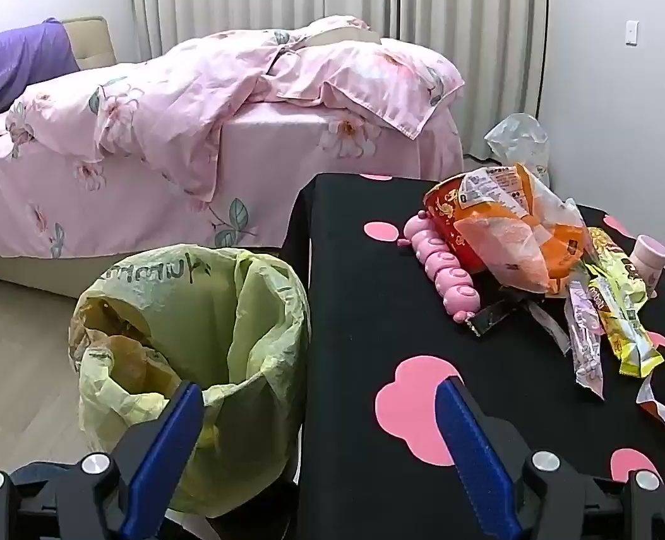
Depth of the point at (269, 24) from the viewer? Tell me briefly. Approximately 208.6 cm.
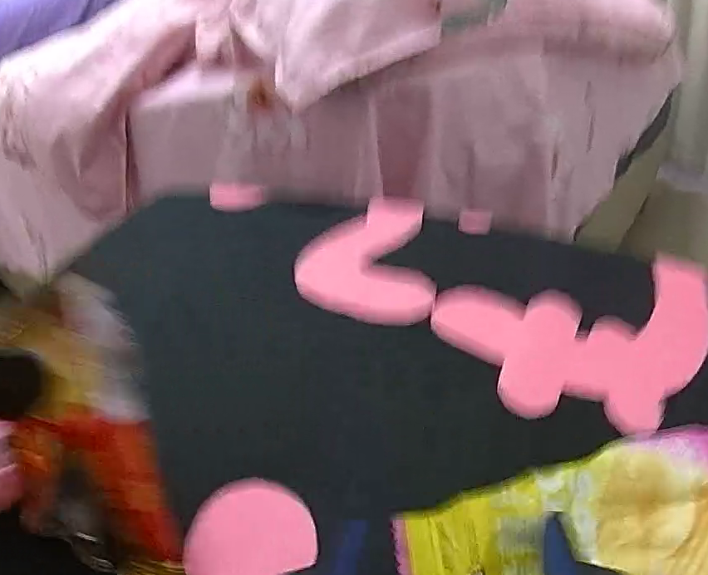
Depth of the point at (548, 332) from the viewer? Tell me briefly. Approximately 20.4 cm.
